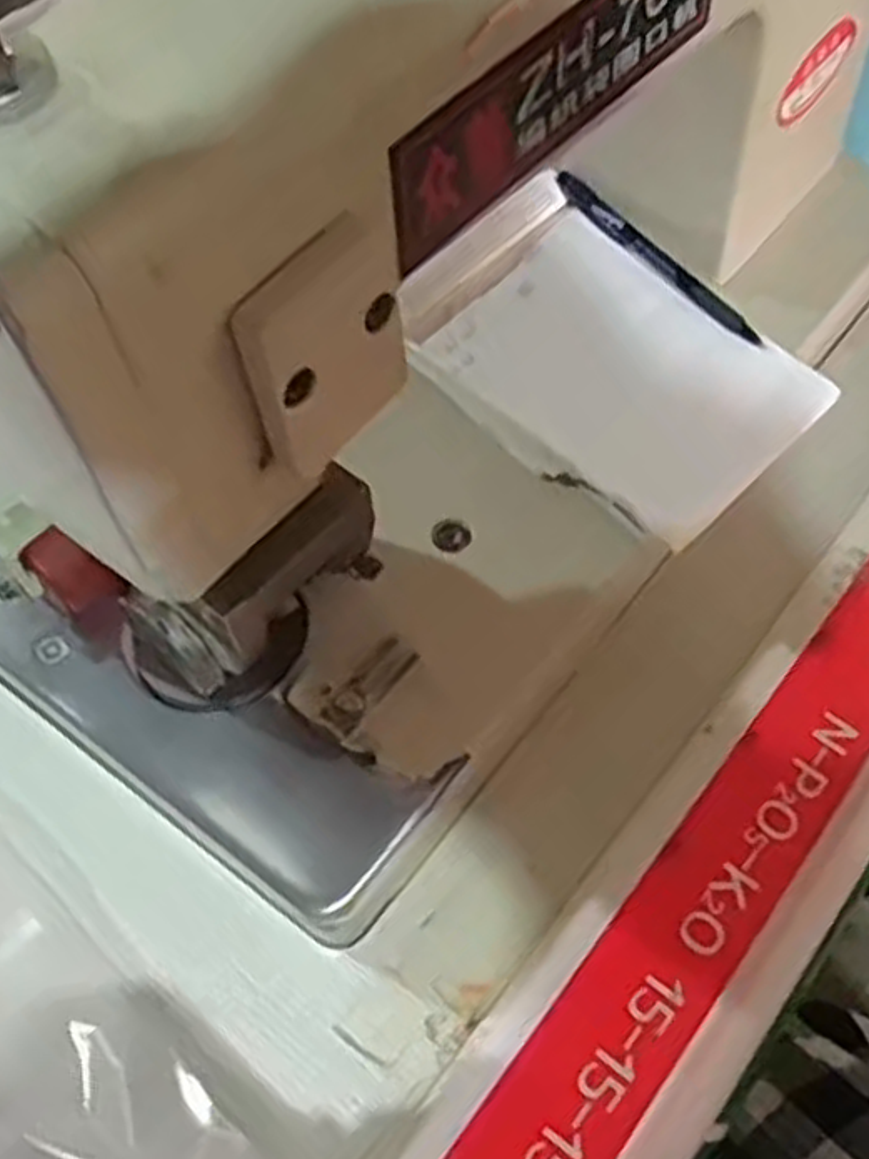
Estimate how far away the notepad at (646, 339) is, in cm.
52.3
